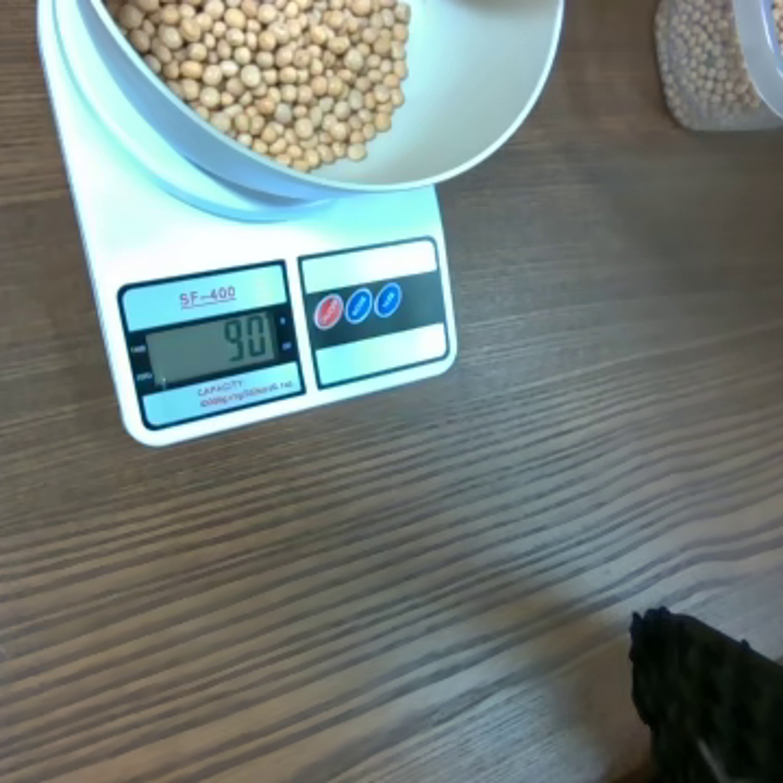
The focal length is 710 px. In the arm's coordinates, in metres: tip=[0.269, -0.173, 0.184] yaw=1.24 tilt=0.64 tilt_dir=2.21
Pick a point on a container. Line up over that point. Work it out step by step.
Container: pixel (736, 90)
Going straight down, the gripper lands at: (128, 502)
Gap right in the image ~ 0.288 m
Gap up in the image ~ 0.204 m
Image right, in the arm's axes = (cos(yaw), sin(yaw)) = (cos(1.24), sin(1.24)) = (0.325, 0.946)
Image up, in the arm's axes = (-sin(yaw), cos(yaw)) = (-0.946, 0.325)
Move = gap right * image right + gap up * image up = 0.288 * (0.325, 0.946) + 0.204 * (-0.946, 0.325) = (-0.099, 0.339) m
Goal = tip + move = (0.269, -0.173) + (-0.099, 0.339) = (0.170, 0.166) m
Length of the move = sqrt((-0.099)**2 + 0.339**2) = 0.353 m
Lined up to begin with (within 0.02 m)? 0.353 >= 0.02, so no
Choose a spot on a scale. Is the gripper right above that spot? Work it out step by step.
Scale: pixel (275, 296)
Going straight down, the gripper lands at: (128, 502)
Gap right in the image ~ 0.053 m
Gap up in the image ~ 0.083 m
Image right, in the arm's axes = (cos(yaw), sin(yaw)) = (cos(1.24), sin(1.24)) = (0.325, 0.946)
Image up, in the arm's axes = (-sin(yaw), cos(yaw)) = (-0.946, 0.325)
Move = gap right * image right + gap up * image up = 0.053 * (0.325, 0.946) + 0.083 * (-0.946, 0.325) = (-0.061, 0.077) m
Goal = tip + move = (0.269, -0.173) + (-0.061, 0.077) = (0.208, -0.096) m
Length of the move = sqrt((-0.061)**2 + 0.077**2) = 0.098 m
Lined up (within 0.02 m)? 0.098 >= 0.02, so no
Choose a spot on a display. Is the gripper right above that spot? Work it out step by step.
Display: pixel (218, 346)
Going straight down, the gripper lands at: (128, 502)
Gap right in the image ~ 0.031 m
Gap up in the image ~ 0.061 m
Image right, in the arm's axes = (cos(yaw), sin(yaw)) = (cos(1.24), sin(1.24)) = (0.325, 0.946)
Image up, in the arm's axes = (-sin(yaw), cos(yaw)) = (-0.946, 0.325)
Move = gap right * image right + gap up * image up = 0.031 * (0.325, 0.946) + 0.061 * (-0.946, 0.325) = (-0.048, 0.049) m
Goal = tip + move = (0.269, -0.173) + (-0.048, 0.049) = (0.221, -0.124) m
Length of the move = sqrt((-0.048)**2 + 0.049**2) = 0.069 m
Lined up (within 0.02 m)? 0.069 >= 0.02, so no
